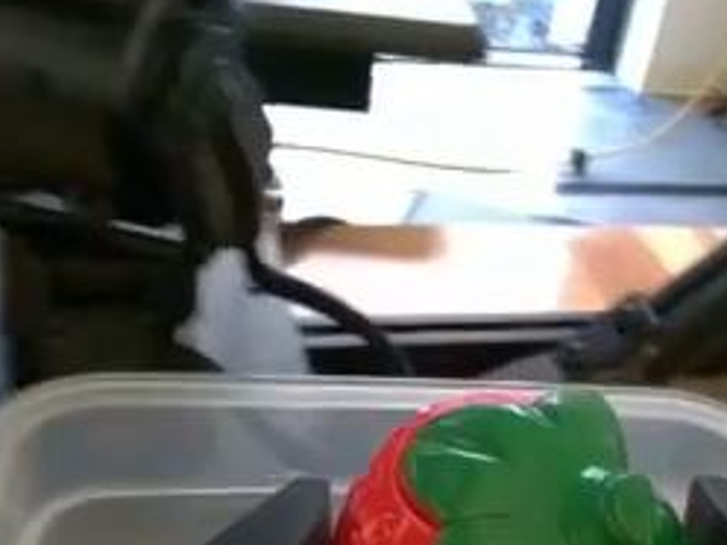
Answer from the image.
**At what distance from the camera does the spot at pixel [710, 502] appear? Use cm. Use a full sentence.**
The spot at pixel [710, 502] has a depth from the camera of 9 cm.

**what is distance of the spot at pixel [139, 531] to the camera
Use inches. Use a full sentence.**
From the viewpoint of this photo, the spot at pixel [139, 531] is 8 in away.

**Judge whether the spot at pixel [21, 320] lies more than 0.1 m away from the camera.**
yep

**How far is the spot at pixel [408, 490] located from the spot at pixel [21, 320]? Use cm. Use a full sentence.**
Going straight from the spot at pixel [408, 490] to the spot at pixel [21, 320] covers 21 cm.

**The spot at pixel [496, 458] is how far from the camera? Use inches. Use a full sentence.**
The depth of the spot at pixel [496, 458] is 3 in.

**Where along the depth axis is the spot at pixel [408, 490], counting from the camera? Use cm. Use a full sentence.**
The z-distance from the camera to the spot at pixel [408, 490] is 9 cm.

